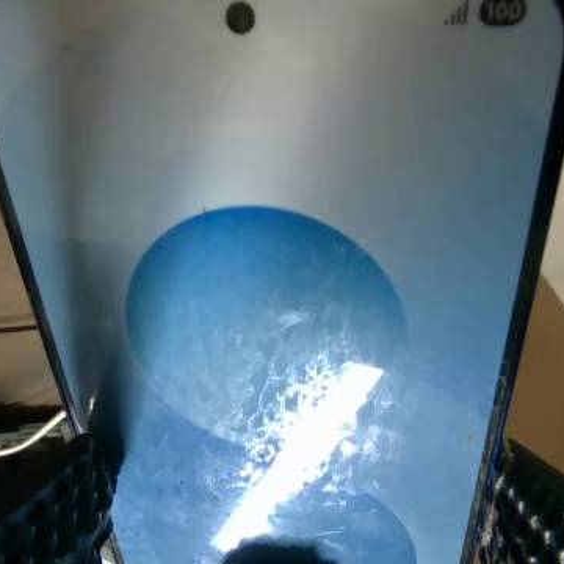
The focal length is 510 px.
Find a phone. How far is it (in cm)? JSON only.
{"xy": [273, 162], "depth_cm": 7.4}
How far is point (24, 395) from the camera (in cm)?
55.5
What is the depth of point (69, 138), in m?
0.075
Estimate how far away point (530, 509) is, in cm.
7.8
